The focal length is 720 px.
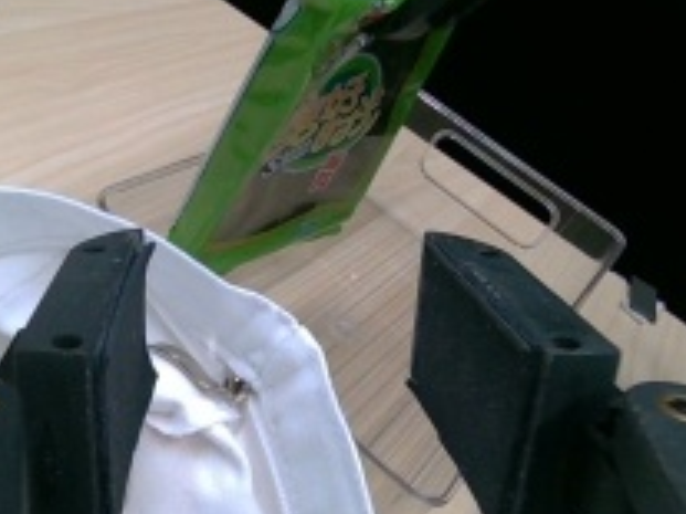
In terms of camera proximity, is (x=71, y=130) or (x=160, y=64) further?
(x=160, y=64)

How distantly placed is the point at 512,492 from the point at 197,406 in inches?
5.31

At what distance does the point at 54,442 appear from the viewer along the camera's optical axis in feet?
0.245

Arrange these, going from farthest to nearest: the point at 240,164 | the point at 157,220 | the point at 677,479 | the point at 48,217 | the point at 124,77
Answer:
the point at 124,77
the point at 157,220
the point at 240,164
the point at 48,217
the point at 677,479

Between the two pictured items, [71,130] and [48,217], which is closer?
[48,217]

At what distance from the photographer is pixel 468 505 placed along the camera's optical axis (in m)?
0.331

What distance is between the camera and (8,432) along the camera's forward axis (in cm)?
6.4

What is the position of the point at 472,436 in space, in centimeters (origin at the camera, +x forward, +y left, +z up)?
(9.5, -1.6, -2.3)

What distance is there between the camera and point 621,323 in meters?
0.504

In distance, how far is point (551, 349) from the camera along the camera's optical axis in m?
0.081

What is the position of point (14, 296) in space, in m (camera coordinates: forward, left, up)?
(0.211, 0.102, -0.012)

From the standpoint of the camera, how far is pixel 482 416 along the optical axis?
0.302 ft

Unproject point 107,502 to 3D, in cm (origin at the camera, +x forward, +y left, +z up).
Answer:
(8.0, 2.7, -2.9)

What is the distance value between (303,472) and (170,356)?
2.15 inches

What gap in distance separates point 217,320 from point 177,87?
1.037 ft

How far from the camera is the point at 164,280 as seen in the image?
0.681ft

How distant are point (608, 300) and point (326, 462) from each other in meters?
0.375

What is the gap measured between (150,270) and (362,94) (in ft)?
0.354

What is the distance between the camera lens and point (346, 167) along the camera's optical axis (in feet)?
0.985

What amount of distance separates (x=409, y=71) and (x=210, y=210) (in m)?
0.093

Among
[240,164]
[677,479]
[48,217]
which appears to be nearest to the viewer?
[677,479]

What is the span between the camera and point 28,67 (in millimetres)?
423

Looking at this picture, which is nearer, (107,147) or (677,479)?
(677,479)
